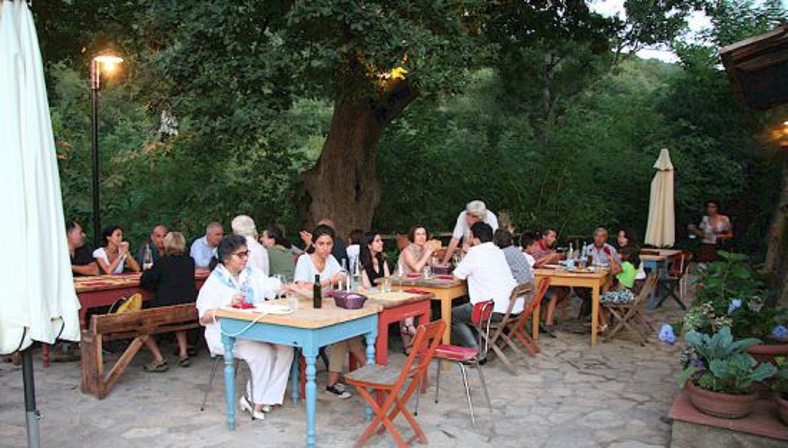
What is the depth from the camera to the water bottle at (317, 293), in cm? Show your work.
Edges: (317, 274), (317, 308)
True size across the line of sight: about 26.4 cm
Size in the image = 308 - 274 = 34 px
Focal length: about 700 px
Depth = focal length * true size / size in the image = 700 * 26.4 / 34 = 543.5 cm
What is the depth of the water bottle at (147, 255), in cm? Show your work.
Edges: (147, 243), (146, 269)
True size across the line of sight: about 31.4 cm
Size in the image = sqrt((147 - 146)^2 + (269 - 243)^2) = 26 px
Depth = focal length * true size / size in the image = 700 * 31.4 / 26 = 845.4 cm
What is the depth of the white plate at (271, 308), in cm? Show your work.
Edges: (255, 308), (292, 309)
True size across the line of sight: about 26.9 cm
Size in the image = sqrt((292 - 255)^2 + (309 - 308)^2) = 37 px
Depth = focal length * true size / size in the image = 700 * 26.9 / 37 = 508.9 cm
